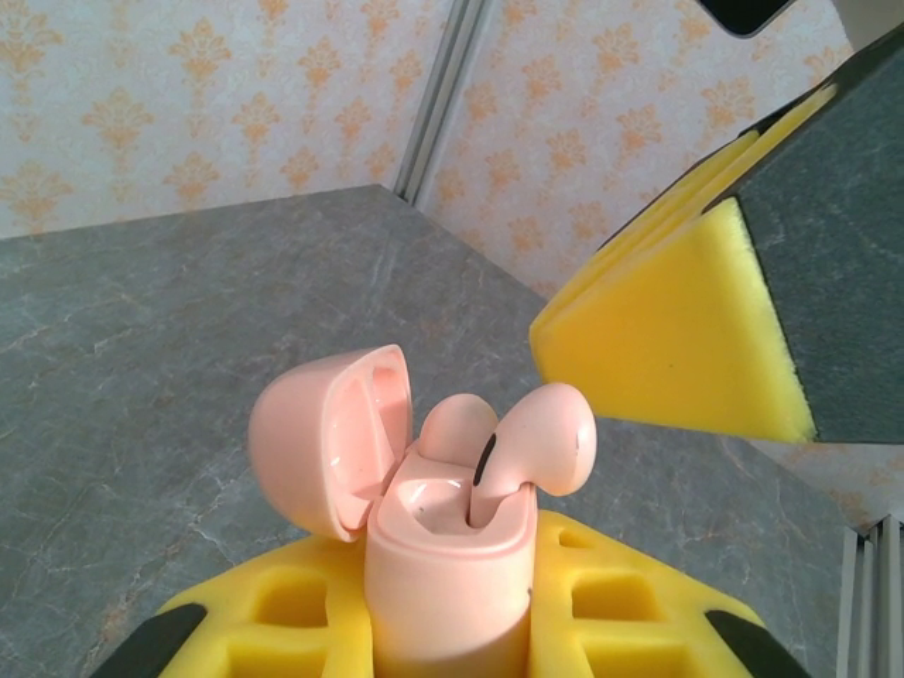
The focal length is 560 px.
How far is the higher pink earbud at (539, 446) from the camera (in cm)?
7.8
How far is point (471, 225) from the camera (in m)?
0.818
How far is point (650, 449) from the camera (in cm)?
54.5
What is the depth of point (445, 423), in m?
0.086
